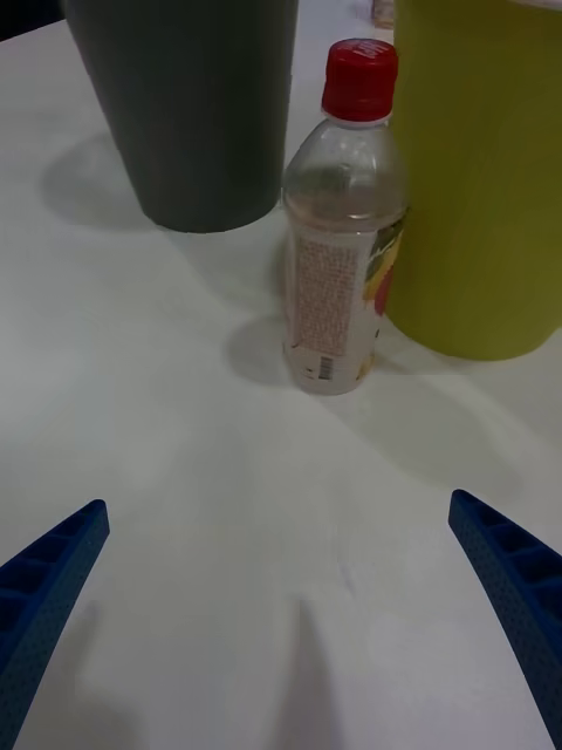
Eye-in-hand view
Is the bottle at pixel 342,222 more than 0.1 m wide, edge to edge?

no

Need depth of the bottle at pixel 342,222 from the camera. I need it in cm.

Its depth is about 22.0 cm.

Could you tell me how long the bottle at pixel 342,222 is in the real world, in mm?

I'd say 208 mm.

